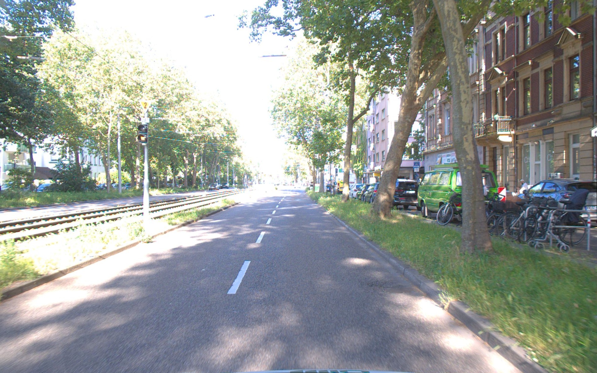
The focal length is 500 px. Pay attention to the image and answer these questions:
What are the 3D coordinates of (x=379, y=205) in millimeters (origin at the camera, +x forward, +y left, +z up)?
(18957, -2887, -801)

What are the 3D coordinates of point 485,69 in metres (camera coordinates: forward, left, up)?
(34.60, -12.54, 7.48)

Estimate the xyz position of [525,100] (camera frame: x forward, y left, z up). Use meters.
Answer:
(29.51, -13.04, 4.66)

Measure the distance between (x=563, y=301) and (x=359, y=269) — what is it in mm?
4094

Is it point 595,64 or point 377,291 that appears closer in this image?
point 377,291

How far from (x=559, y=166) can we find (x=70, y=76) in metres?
48.3

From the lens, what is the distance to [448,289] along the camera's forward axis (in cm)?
651

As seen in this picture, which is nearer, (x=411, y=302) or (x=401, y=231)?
(x=411, y=302)

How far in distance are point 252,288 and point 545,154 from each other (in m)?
24.3

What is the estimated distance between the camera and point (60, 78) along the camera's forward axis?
162 ft

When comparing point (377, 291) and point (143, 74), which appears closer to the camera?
point (377, 291)

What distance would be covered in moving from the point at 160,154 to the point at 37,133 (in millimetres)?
35327

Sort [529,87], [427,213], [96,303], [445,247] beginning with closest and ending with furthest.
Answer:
[96,303]
[445,247]
[427,213]
[529,87]

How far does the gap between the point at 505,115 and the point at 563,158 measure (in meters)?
6.49

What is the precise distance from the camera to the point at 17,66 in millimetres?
40940

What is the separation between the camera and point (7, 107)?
3849 centimetres

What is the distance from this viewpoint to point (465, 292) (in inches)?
251

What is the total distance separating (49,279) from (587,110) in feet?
75.5

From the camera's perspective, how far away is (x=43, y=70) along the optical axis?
47.0m

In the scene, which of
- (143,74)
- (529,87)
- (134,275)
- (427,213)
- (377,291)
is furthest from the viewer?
(143,74)

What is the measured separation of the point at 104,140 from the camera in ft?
213

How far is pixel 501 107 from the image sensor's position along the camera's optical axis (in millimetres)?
32134

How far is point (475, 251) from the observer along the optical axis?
28.5 feet
